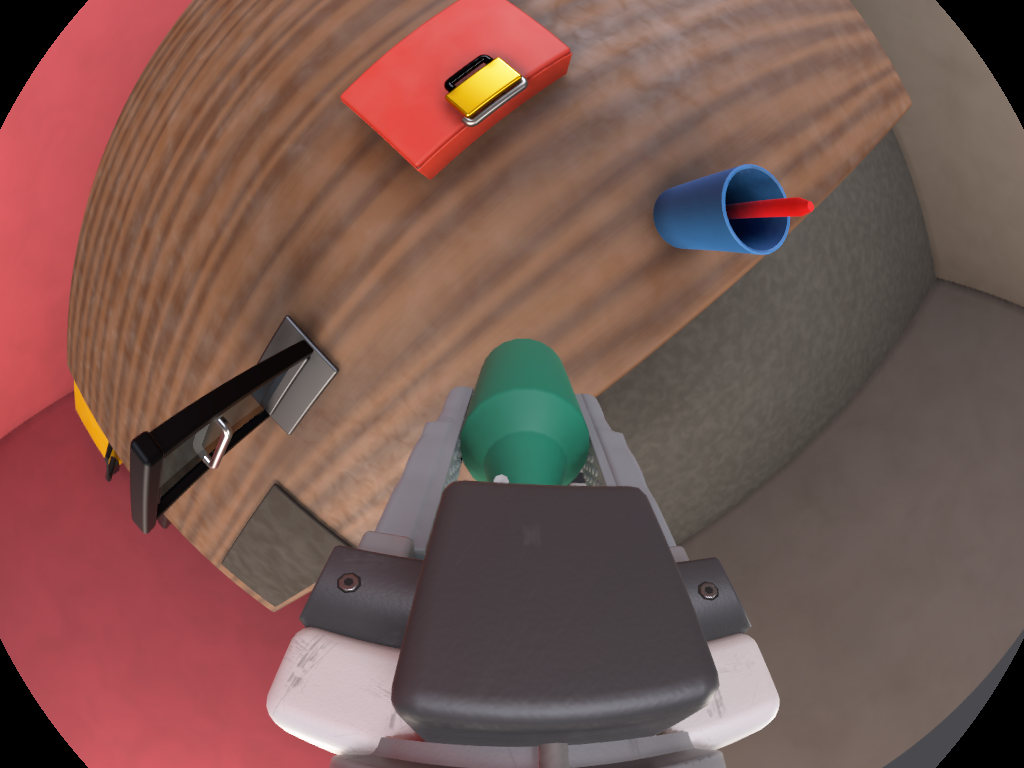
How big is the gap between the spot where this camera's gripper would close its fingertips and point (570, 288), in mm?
199

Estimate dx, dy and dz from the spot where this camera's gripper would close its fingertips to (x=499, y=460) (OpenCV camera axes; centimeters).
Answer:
(-0.9, 1.2, -6.6)

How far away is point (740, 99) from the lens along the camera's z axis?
0.23 metres

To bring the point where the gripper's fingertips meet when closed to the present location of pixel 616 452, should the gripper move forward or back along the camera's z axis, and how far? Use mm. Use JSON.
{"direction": "back", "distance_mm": 53}

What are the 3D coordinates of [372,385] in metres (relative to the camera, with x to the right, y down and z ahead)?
(-0.160, 0.002, 0.373)

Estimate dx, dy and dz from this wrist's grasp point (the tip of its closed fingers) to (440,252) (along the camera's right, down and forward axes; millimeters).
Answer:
(-76, -140, 149)

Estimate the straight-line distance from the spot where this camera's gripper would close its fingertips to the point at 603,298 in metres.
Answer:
0.21

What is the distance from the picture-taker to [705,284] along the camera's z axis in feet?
1.05

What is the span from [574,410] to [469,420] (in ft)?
0.12

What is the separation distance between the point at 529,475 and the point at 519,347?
0.08 meters

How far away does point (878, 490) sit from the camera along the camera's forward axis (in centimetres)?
81.5

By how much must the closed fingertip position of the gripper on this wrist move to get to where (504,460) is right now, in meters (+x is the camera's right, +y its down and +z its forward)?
(-0.008, 0.012, -0.067)

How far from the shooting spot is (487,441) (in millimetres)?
111

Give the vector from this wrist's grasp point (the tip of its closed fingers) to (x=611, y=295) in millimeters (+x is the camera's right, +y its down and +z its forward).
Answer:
(95, -100, 162)

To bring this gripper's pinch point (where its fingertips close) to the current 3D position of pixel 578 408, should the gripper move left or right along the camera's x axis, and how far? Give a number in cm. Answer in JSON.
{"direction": "right", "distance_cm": 1.9}

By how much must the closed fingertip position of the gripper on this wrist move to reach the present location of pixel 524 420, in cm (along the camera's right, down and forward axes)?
(-0.1, 0.1, -5.9)

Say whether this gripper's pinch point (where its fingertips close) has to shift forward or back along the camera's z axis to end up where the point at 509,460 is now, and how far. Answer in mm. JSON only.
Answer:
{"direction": "back", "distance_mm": 69}

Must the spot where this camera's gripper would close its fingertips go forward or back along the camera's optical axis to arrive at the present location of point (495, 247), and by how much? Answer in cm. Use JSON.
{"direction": "forward", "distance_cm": 14.7}

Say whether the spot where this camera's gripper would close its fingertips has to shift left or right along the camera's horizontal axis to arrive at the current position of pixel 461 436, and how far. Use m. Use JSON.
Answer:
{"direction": "left", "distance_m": 0.023}

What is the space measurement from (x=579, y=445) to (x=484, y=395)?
3.8cm
